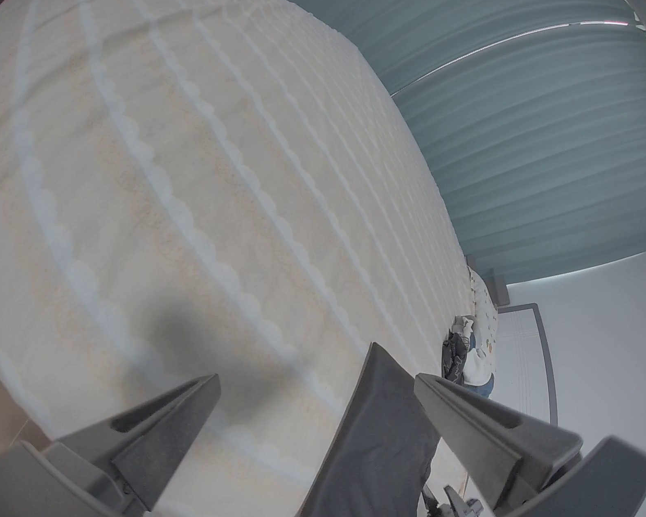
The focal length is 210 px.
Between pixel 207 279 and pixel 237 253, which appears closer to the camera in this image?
pixel 207 279

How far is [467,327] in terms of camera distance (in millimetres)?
573

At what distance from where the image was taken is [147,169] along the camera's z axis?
11.6 cm

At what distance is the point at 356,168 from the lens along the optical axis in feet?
1.134

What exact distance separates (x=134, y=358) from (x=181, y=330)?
34mm

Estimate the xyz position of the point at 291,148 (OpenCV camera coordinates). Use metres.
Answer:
(-0.036, -0.130, 0.235)

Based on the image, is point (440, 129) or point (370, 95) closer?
point (370, 95)

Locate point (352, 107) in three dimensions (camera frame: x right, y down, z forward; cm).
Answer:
(7.1, -35.3, 43.6)

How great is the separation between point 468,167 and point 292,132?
150.7 cm

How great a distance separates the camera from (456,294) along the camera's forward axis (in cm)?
76.2

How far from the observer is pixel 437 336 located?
18.56 inches

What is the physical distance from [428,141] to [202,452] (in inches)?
67.43

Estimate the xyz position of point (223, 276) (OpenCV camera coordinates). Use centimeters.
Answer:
(-7.2, 1.3, 14.3)

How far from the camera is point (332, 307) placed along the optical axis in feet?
0.721

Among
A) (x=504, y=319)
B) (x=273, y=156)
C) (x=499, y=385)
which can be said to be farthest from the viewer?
(x=504, y=319)

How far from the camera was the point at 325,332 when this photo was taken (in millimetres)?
203

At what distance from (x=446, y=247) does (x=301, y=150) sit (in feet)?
2.589

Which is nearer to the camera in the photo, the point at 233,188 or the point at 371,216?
the point at 233,188

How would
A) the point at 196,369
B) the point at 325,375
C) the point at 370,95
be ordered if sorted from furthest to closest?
the point at 370,95, the point at 325,375, the point at 196,369

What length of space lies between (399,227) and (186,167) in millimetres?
384

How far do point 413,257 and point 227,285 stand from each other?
0.410m

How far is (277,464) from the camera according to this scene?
0.406 feet

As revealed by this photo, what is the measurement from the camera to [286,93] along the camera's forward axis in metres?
0.258
